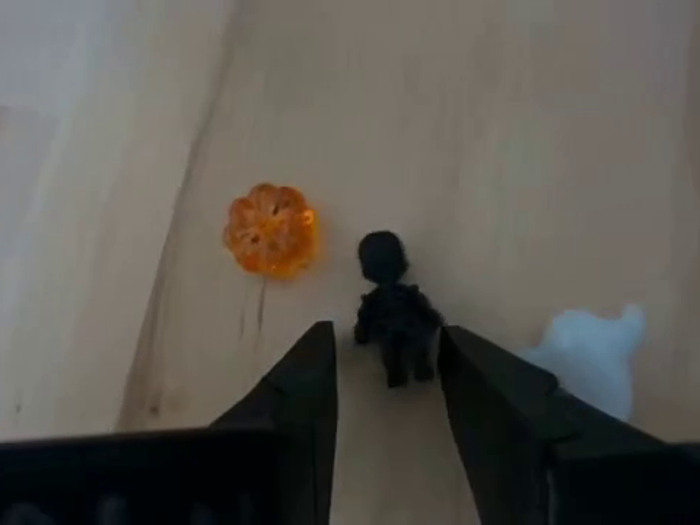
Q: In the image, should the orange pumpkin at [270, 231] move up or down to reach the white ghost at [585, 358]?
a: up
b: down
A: b
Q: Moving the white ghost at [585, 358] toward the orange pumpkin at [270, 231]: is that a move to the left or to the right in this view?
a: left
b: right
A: a
